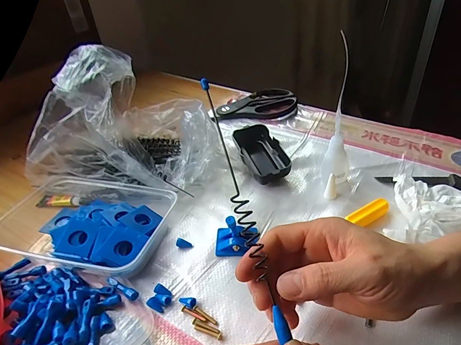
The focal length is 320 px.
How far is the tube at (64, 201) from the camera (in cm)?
39.7
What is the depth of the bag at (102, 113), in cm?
40.3
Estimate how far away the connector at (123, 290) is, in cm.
30.7
